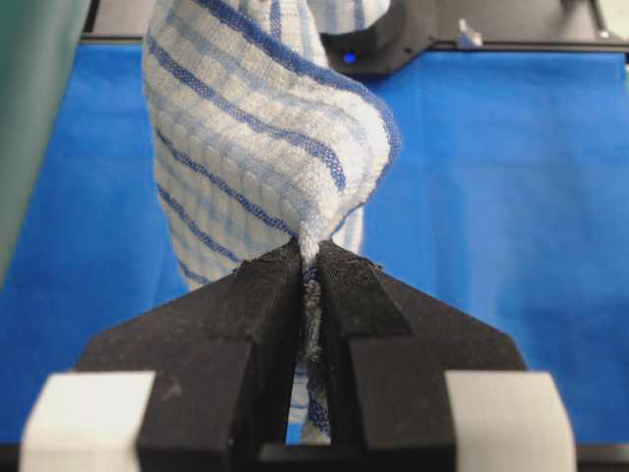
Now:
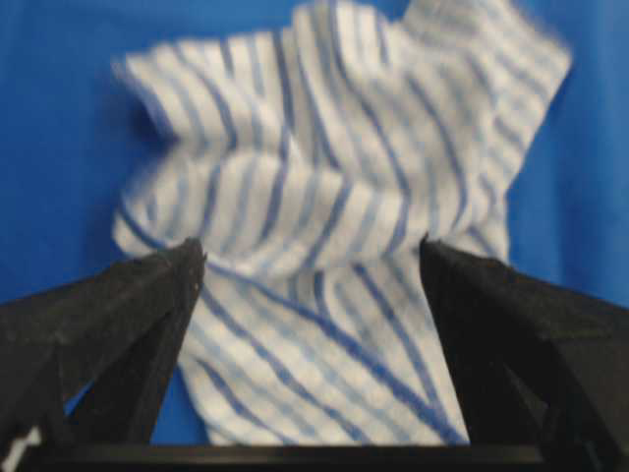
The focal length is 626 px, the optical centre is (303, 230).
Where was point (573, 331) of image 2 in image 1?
on the gripper
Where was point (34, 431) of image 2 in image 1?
on the gripper
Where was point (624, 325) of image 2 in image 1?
on the gripper
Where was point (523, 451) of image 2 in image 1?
on the gripper
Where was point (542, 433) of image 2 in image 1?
on the gripper
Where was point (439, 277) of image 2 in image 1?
on the gripper
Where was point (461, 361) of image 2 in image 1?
on the gripper
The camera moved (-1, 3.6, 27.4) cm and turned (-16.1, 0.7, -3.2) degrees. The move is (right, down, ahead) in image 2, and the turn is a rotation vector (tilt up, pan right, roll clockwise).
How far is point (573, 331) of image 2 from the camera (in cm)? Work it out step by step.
Same point in image 1: it moves with the camera, so can't triangulate
Estimated depth ~ 9.5 cm
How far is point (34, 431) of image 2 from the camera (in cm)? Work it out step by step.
Same point in image 1: it moves with the camera, so can't triangulate
Estimated depth ~ 8.8 cm
